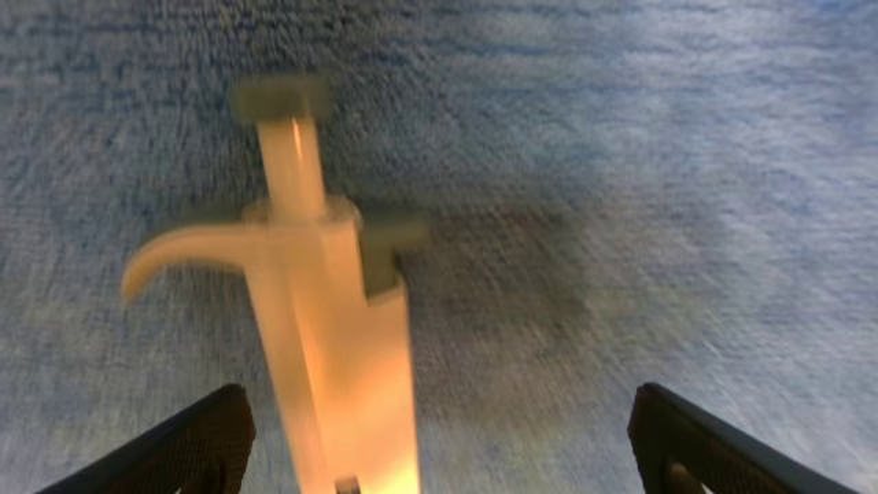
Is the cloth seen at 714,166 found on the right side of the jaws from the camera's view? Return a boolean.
True

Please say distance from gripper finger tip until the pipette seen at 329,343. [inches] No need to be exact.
1 inch.

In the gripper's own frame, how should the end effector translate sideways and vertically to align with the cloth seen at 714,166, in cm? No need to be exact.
You'd move 6 centimetres to the right and 5 centimetres up.

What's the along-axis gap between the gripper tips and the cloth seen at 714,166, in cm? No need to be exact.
3 centimetres.

